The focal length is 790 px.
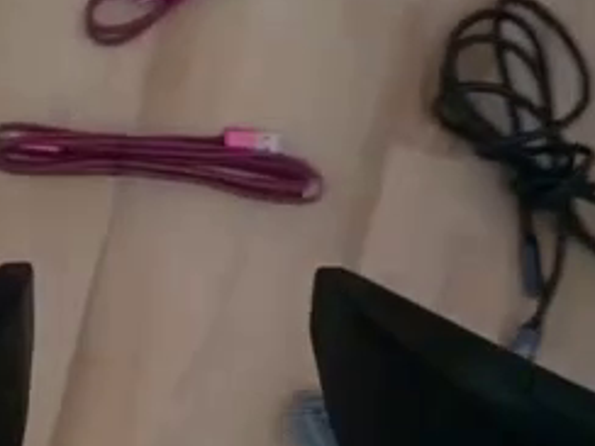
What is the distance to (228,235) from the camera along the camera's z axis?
0.425 m

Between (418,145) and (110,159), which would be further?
(418,145)

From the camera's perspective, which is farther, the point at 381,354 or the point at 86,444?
the point at 86,444

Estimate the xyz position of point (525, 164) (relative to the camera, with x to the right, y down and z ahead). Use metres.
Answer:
(0.118, -0.032, 0.458)

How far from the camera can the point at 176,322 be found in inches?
16.50

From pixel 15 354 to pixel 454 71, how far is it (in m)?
0.387

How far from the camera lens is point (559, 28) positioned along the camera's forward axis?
0.474 meters

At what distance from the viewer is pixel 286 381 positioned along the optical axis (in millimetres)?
442

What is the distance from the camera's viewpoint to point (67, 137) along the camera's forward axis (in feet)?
1.248

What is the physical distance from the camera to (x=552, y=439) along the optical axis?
69 mm

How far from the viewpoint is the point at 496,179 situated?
1.559ft

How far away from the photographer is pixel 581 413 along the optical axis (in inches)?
2.96

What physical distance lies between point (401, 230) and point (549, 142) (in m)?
0.089

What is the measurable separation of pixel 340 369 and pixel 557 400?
0.030 metres

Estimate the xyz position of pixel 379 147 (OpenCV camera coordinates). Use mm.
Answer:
(42, -42, 450)

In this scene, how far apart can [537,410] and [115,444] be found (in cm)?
37.2

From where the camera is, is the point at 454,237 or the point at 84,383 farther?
the point at 454,237
